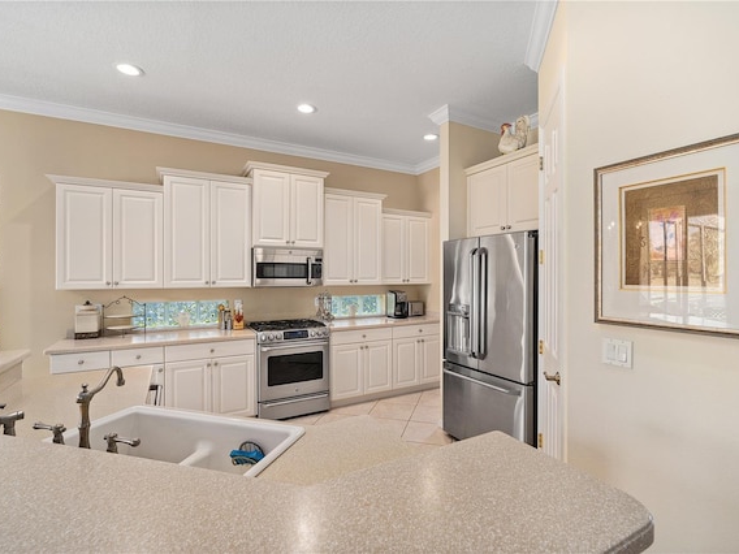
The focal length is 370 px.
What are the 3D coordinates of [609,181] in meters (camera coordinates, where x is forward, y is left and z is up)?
(1.47, -0.96, 0.38)

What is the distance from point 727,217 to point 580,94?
81 cm

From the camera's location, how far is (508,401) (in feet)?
8.51

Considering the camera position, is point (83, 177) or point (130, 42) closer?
point (130, 42)

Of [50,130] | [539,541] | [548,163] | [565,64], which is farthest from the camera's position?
[50,130]

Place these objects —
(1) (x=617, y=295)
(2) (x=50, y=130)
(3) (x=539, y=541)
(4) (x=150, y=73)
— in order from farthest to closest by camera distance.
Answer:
1. (2) (x=50, y=130)
2. (4) (x=150, y=73)
3. (1) (x=617, y=295)
4. (3) (x=539, y=541)

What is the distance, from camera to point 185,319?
3738 mm

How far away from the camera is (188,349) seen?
324cm

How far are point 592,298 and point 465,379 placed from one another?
5.27 ft

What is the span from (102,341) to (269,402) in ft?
4.89

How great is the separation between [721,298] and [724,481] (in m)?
0.59

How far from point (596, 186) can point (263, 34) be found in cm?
211

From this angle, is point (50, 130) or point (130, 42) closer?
point (130, 42)

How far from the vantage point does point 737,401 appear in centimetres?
113

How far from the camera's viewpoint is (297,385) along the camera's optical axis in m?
3.68

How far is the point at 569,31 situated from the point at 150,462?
87.3 inches

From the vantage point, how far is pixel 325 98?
10.3 feet

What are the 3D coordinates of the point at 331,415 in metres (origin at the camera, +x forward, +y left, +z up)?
(3.78, 0.38, -1.40)

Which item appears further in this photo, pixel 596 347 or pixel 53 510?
pixel 596 347

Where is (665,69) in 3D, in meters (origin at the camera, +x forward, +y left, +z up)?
(1.30, -1.05, 0.74)

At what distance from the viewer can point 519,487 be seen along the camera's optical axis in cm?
60

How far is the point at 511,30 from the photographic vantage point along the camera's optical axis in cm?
225

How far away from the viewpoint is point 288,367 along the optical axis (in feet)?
11.9
